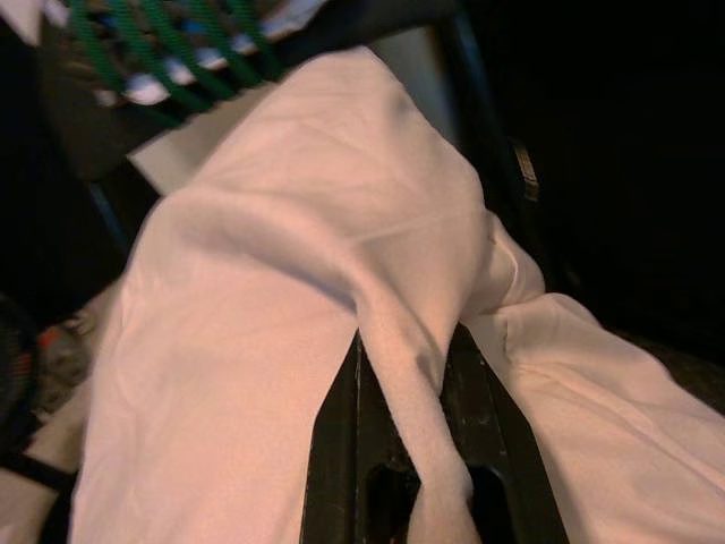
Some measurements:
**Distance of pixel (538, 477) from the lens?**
About 6.4 centimetres

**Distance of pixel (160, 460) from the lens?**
About 12.7 centimetres

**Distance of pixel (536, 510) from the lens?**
About 6.1 centimetres

